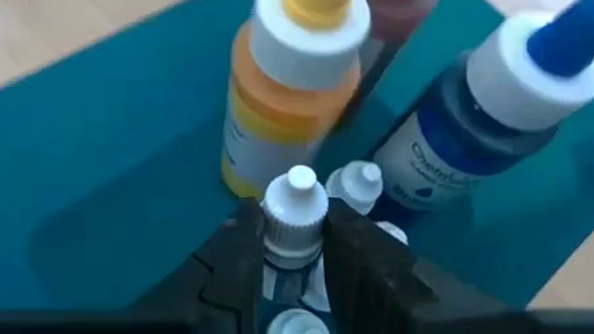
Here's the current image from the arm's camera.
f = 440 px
lens-to-teal rectangular plastic box at (30, 162) distance (inches) = 6.5
nearest to cam (the surface at (61, 230)|the tiny white-capped dropper bottle at (295, 219)) = tiny white-capped dropper bottle at (295, 219)
the surface at (471, 115) camera depth (inches) = 4.9
which nearer the surface at (499, 202) vs the surface at (165, 257) = surface at (165, 257)
